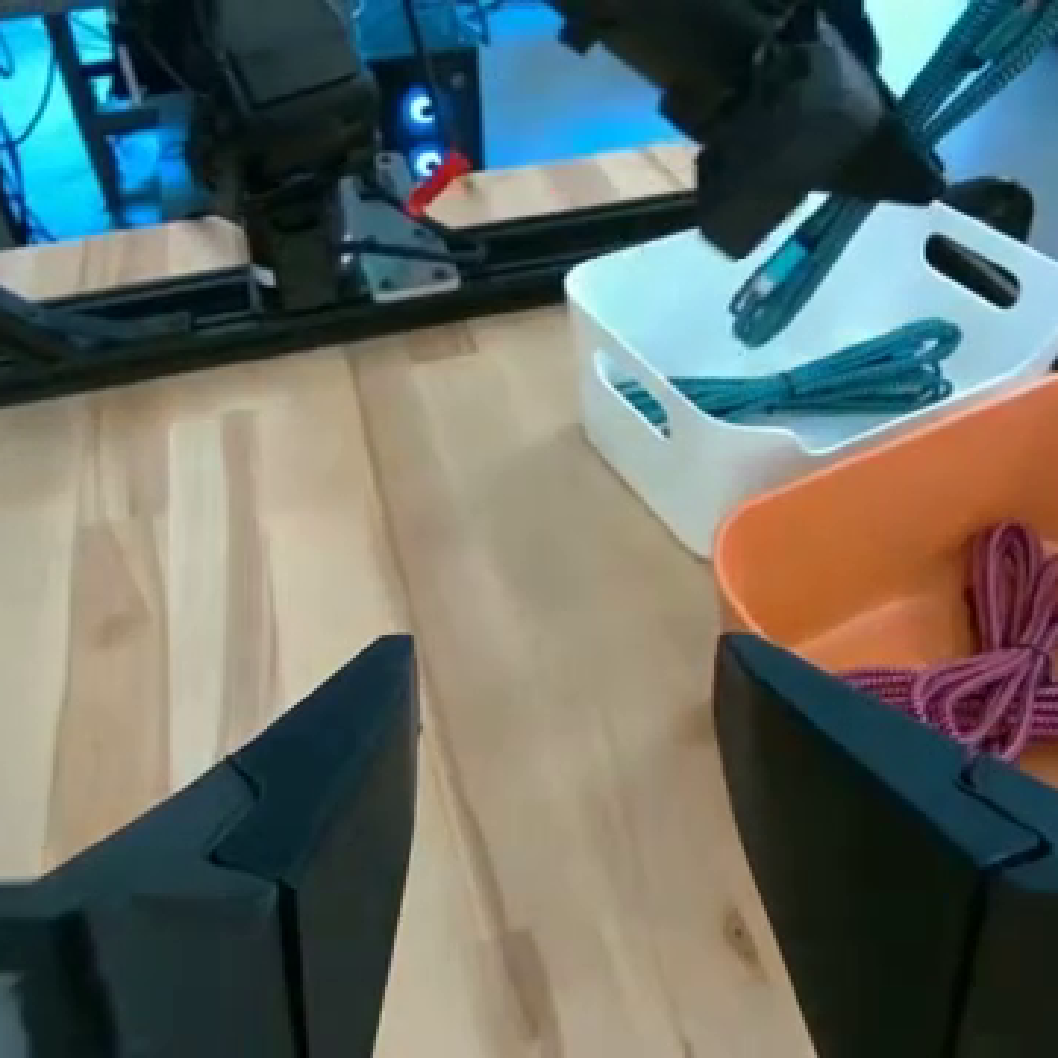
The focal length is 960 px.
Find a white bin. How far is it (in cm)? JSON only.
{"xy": [650, 295], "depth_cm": 45.0}
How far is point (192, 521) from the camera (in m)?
0.44
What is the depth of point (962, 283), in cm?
46.1
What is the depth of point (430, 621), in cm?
38.9
